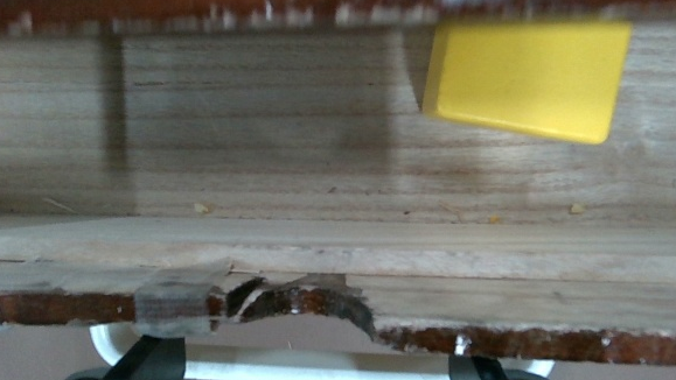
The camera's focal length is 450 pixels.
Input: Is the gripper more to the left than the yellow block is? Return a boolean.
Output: true
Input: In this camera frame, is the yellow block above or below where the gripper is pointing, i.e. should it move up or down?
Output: up
